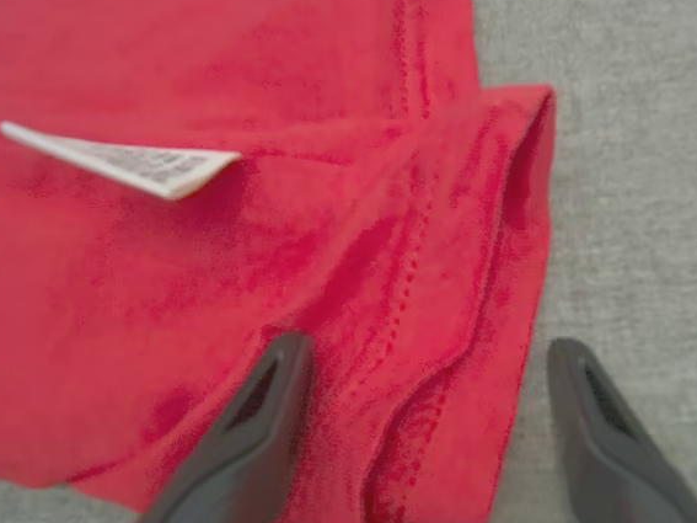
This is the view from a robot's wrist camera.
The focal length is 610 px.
The depth of the spot at pixel <445, 35> is 0.137 metres.
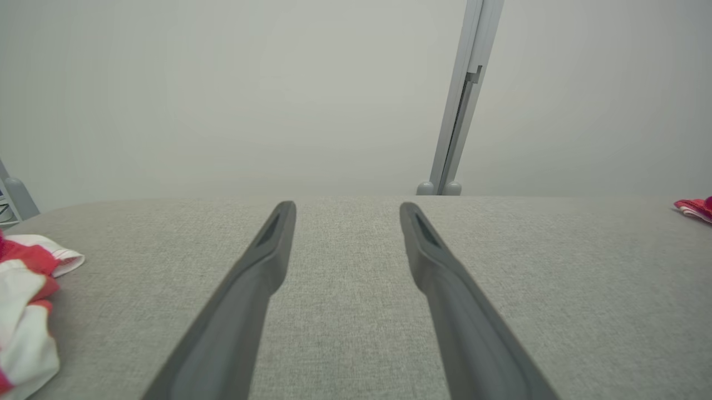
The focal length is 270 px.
The depth of the spot at pixel <578, 380> is 0.151 metres.
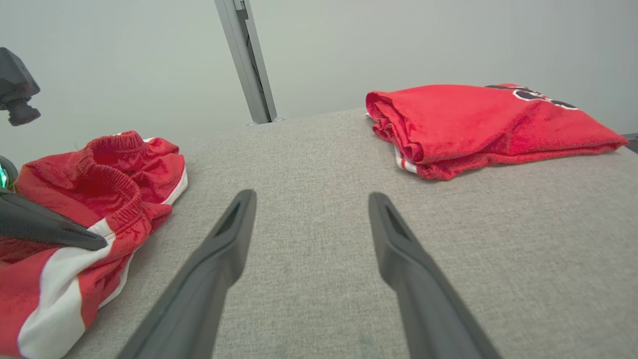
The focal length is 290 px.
The depth of the spot at pixel <68, 112> is 0.681 metres.
